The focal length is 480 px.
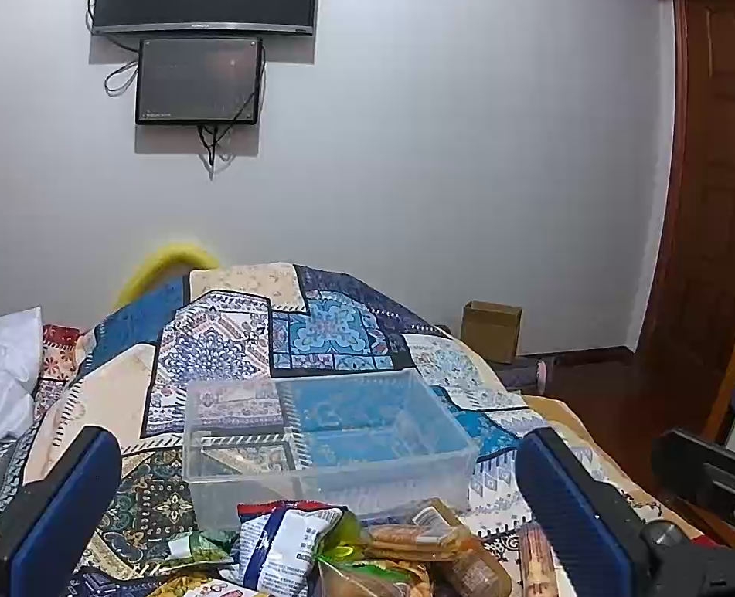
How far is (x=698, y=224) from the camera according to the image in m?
1.738

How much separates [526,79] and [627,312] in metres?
1.271

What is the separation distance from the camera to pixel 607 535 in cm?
7.4

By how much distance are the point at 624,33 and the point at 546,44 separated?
0.503 metres

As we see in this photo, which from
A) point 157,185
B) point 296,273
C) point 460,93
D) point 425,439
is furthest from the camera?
point 460,93

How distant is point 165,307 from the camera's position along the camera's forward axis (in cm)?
76.6

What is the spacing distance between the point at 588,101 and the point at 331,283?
1539mm

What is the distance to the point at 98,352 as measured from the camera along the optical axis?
0.727 metres

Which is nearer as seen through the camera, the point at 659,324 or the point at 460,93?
the point at 460,93

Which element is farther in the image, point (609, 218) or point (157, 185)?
point (609, 218)

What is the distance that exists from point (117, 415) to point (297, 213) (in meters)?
1.160

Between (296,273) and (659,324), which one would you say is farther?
(659,324)

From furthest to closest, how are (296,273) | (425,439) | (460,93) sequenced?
(460,93)
(296,273)
(425,439)

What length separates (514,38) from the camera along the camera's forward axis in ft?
5.161

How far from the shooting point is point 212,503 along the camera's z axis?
341 mm

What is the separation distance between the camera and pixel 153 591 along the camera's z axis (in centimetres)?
28.3

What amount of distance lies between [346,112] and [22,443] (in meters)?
1.376

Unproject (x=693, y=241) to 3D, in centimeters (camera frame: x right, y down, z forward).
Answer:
(148.5, -25.0, 177.1)

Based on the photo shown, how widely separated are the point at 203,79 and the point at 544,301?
1609 millimetres

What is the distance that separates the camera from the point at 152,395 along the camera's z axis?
55.3 centimetres

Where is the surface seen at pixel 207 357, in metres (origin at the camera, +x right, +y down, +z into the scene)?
(-0.231, 0.086, 0.658)

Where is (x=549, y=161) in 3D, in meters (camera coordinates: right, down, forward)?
(0.749, -0.547, 1.776)

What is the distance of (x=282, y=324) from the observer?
74.9cm
